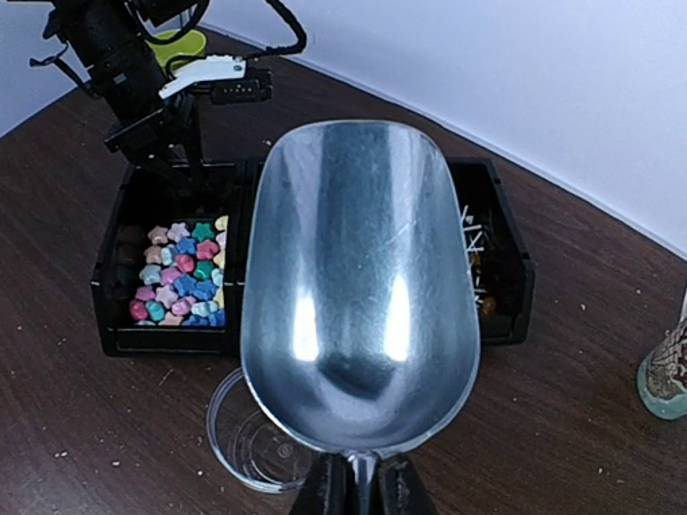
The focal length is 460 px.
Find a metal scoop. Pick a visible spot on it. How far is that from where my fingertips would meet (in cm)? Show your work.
Where the fingertips would meet: at (363, 473), depth ≈ 9.2 cm
Metal scoop: at (359, 322), depth ≈ 12.0 cm
Ahead = object depth − fingertip depth = 12.0 − 9.2 = 2.8 cm
Right of the fingertips ≈ -0.1 cm
Down from the fingertips ≈ -3.0 cm
Distance = √(ahead² + right² + down²) = √(2.8² + (-0.1)² + (-3.0)²) = 4.1 cm
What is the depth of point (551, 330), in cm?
41.6
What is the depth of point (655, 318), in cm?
43.0
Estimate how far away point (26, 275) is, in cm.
40.1
